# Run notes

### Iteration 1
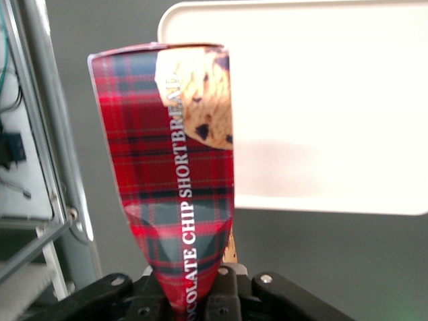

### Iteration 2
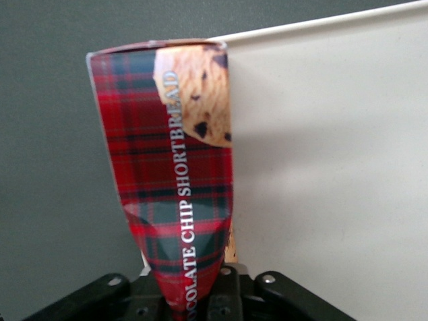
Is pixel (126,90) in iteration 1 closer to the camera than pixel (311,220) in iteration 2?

yes

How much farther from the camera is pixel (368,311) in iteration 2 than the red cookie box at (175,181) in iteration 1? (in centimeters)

13.1 centimetres

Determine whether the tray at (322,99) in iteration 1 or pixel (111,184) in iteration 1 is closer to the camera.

the tray at (322,99) in iteration 1

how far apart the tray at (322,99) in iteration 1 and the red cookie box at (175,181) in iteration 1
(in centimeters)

32.7 centimetres

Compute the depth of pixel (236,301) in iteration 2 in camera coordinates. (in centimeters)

8.8 centimetres

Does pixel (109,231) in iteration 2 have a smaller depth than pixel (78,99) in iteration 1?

yes

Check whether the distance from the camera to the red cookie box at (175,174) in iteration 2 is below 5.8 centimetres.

no

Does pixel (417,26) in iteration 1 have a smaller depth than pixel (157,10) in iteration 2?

no

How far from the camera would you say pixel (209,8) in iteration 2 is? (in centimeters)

16.9 centimetres

